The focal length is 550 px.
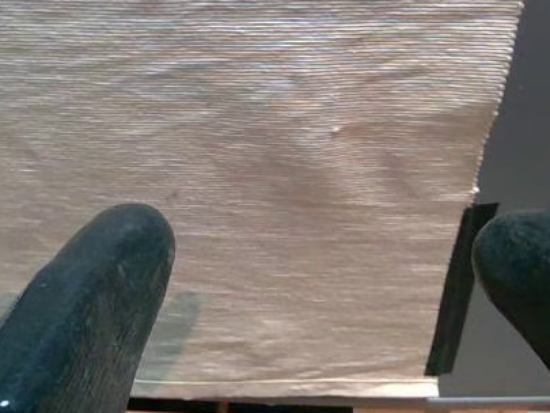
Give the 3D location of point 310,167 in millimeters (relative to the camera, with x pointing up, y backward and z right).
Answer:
(18, -255, 16)

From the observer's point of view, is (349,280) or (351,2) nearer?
(351,2)

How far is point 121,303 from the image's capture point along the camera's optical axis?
3.09 inches

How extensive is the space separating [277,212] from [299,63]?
0.245ft

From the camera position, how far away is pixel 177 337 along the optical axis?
0.32 metres

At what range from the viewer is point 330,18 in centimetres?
22.1

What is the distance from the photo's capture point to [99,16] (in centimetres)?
22.8

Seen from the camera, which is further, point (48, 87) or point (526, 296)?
point (48, 87)

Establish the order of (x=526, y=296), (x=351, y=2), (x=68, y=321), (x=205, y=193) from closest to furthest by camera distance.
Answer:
1. (x=68, y=321)
2. (x=526, y=296)
3. (x=351, y=2)
4. (x=205, y=193)

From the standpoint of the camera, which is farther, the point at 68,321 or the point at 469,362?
the point at 469,362

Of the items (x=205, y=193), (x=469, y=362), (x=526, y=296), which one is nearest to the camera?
(x=526, y=296)

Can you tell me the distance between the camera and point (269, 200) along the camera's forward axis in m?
0.27

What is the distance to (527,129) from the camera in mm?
243

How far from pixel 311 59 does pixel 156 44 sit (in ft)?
0.21

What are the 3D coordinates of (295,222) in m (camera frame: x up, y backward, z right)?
(-0.008, -0.271, 0.010)

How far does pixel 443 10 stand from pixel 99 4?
140mm

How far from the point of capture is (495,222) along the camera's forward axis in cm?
9.7

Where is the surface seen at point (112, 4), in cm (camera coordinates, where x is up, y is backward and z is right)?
(8.3, -22.5, -6.7)

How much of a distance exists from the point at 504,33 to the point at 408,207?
88mm

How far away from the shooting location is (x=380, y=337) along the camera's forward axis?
308 mm

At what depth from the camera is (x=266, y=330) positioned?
0.31 metres

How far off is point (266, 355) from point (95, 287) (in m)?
0.26

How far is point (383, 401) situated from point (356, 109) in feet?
0.61
